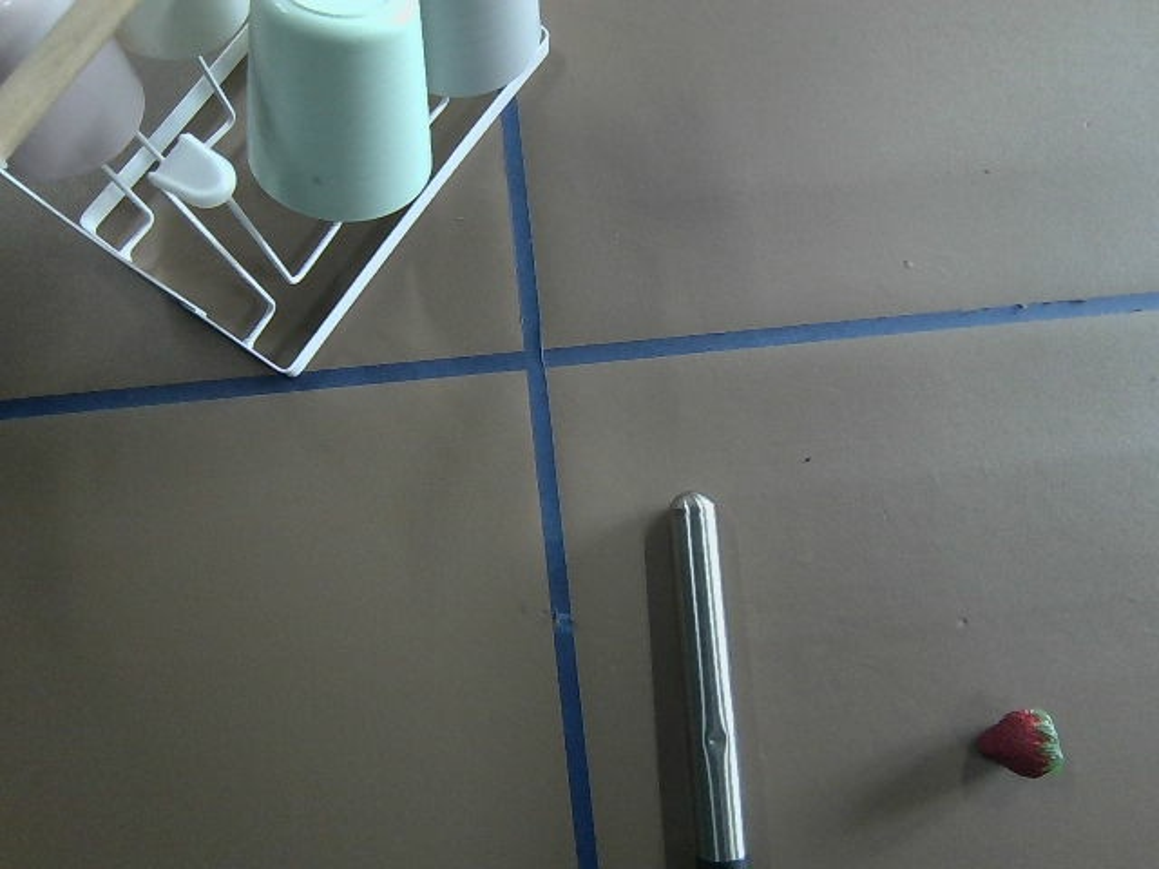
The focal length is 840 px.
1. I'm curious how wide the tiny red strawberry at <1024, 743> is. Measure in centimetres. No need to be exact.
4 cm
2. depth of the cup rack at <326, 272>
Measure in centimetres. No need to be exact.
43 cm
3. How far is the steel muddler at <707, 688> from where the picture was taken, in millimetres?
406 mm
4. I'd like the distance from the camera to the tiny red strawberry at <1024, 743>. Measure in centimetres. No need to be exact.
40 cm
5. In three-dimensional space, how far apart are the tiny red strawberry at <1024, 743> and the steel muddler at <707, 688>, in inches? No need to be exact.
6 in
